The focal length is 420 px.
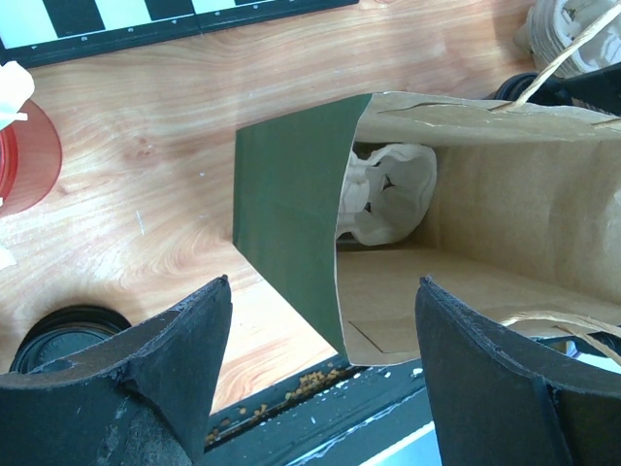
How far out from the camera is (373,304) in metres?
0.26

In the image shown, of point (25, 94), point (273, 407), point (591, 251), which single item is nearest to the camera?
point (25, 94)

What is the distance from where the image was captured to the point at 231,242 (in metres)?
0.42

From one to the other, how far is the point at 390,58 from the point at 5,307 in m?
0.44

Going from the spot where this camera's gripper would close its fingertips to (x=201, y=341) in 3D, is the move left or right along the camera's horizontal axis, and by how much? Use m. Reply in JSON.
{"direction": "left", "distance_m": 0.033}

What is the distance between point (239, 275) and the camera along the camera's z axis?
0.43 m

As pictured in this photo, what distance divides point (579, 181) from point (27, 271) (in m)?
0.44

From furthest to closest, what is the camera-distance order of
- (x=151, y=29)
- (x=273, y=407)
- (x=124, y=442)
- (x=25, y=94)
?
(x=273, y=407)
(x=151, y=29)
(x=25, y=94)
(x=124, y=442)

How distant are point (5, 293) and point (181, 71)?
24.3 centimetres

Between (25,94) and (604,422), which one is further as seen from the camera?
(25,94)

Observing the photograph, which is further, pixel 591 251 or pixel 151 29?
pixel 151 29

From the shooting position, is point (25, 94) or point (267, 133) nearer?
point (25, 94)

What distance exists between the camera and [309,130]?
205 mm

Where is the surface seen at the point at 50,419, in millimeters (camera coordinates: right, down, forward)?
(-31, 23, 51)

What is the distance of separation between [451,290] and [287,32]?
290 mm

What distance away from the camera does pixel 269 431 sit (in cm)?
46.5

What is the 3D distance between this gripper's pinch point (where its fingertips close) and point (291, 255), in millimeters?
77

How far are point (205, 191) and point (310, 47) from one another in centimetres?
17.7

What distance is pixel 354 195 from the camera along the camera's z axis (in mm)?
406

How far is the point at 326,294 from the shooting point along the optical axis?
0.18 m

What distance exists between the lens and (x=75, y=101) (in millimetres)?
356

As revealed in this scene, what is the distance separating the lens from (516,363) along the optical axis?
2.97 inches

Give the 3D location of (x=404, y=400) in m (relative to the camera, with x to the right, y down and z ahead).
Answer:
(0.119, 0.212, 0.523)

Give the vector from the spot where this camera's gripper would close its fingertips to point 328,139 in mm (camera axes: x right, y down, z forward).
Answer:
(3, -59, 31)

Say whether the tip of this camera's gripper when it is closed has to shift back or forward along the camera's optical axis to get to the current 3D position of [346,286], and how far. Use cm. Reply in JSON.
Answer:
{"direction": "forward", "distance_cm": 15.2}

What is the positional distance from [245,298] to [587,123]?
329 mm

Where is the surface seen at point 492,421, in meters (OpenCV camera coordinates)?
(0.035, 0.037, 0.079)
